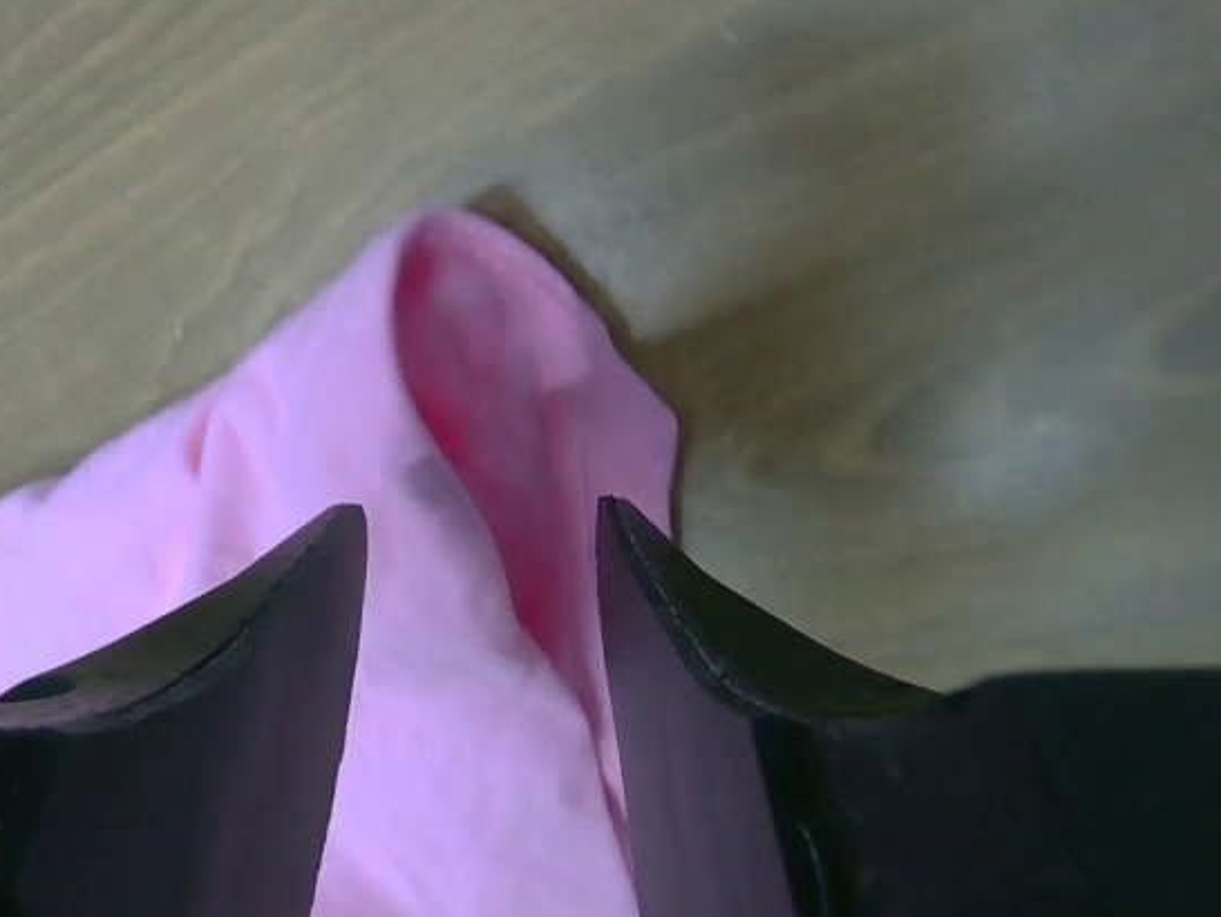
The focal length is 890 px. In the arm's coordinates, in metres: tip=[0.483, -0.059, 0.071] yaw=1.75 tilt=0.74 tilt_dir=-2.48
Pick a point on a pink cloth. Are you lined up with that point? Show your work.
Pink cloth: pixel (448, 390)
Going straight down, the gripper lands at: (543, 469)
Error right in the picture: about -0.018 m
Error up in the picture: about 0.015 m
Picture right, in the arm's axes = (cos(yaw), sin(yaw)) = (cos(1.75), sin(1.75)) = (-0.178, 0.984)
Picture up, in the arm's axes = (-sin(yaw), cos(yaw)) = (-0.984, -0.178)
Move = error right * picture right + error up * picture up = -0.018 * (-0.178, 0.984) + 0.015 * (-0.984, -0.178) = (-0.012, -0.020) m
New position = tip + move = (0.483, -0.059) + (-0.012, -0.020) = (0.471, -0.079) m
Length of the move = sqrt((-0.012)^2 + (-0.020)^2) = 0.023 m
Lined up (within 0.02 m)? 0.023 >= 0.02, so no
